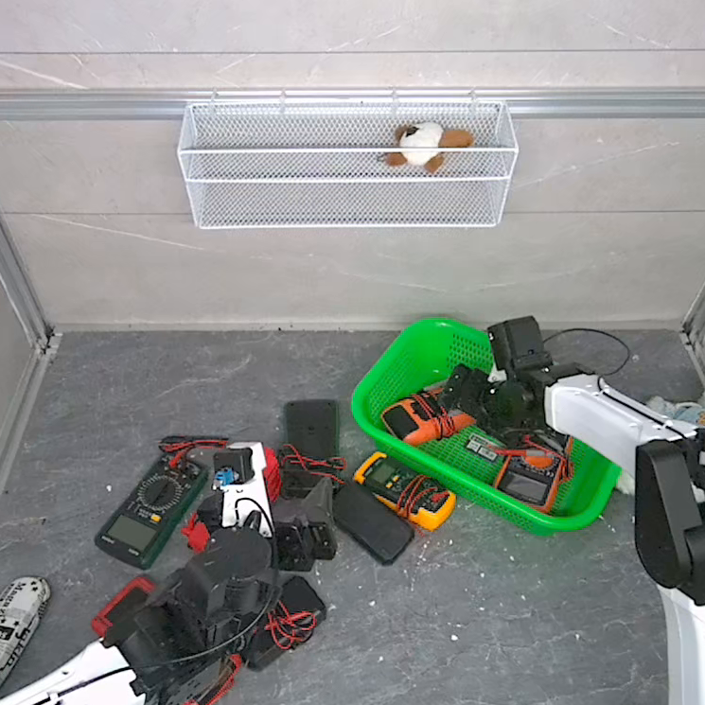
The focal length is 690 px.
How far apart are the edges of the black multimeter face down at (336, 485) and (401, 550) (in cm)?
12.8
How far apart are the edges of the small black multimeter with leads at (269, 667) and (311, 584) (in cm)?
11.0
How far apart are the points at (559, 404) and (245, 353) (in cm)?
60.5
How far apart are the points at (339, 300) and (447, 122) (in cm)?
38.0
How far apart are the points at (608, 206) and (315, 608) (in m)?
0.750
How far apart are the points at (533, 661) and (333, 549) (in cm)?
34.5
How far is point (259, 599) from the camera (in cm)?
60.1
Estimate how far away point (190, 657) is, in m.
0.572
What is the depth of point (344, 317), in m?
1.249
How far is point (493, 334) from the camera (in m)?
0.880
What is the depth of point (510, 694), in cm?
83.9
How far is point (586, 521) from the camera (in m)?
0.863
